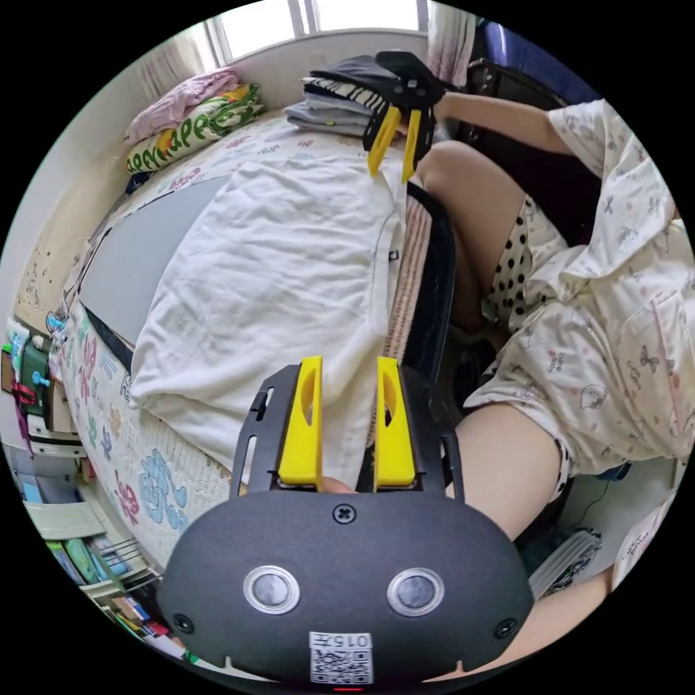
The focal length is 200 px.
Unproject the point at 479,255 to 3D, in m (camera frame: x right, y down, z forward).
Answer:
(0.291, -0.224, 0.376)

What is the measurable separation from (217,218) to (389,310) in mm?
419

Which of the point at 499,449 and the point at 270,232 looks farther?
the point at 270,232

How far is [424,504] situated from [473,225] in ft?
1.59

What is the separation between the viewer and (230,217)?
0.32 m

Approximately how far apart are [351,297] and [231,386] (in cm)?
19.9

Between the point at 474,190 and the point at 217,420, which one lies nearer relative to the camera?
the point at 217,420

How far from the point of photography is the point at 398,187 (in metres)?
0.31

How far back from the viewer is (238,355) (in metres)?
0.25

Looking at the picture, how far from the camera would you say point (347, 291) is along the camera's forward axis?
26.1 cm

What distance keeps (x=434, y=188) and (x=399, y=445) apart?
0.50 m

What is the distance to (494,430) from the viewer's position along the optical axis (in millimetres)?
279

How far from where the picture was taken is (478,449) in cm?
26.5

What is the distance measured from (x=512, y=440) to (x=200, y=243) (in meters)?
0.67

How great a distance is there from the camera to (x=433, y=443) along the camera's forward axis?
7.2 cm

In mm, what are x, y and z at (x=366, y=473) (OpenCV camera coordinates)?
(19, 147, 226)

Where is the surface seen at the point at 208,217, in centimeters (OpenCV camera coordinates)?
(-32.3, -30.8, 32.9)

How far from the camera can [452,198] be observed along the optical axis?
0.32 metres

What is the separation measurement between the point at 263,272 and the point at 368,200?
0.22 metres

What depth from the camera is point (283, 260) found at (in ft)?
0.91
